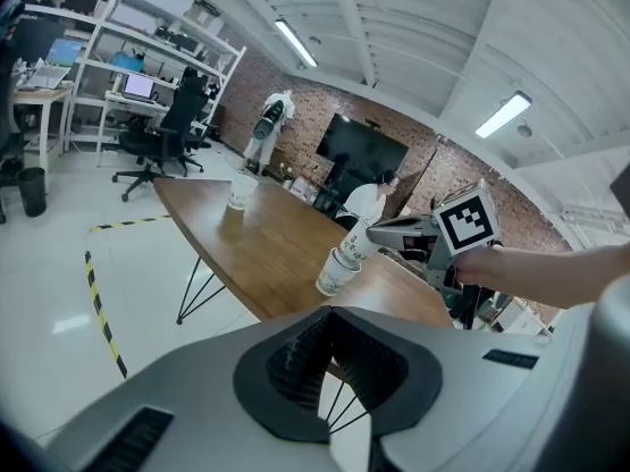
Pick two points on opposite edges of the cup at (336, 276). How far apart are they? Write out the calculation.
Actual size ≈ 5.6 cm
Opposite edges: (324, 268), (347, 283)
Apparent size = √((347 - 324)² + (283 - 268)²) = 27 px
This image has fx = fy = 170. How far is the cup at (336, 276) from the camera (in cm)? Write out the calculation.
Depth = focal length × actual size / apparent size = 170 × 5.6 / 27 = 35.3 cm
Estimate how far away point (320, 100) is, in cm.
323.9
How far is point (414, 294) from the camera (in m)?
0.56
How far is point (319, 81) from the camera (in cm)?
316.1
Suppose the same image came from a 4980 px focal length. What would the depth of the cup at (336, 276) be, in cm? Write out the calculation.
Depth = focal length × actual size / apparent size = 4980 × 5.6 / 27 = 1032.9 cm
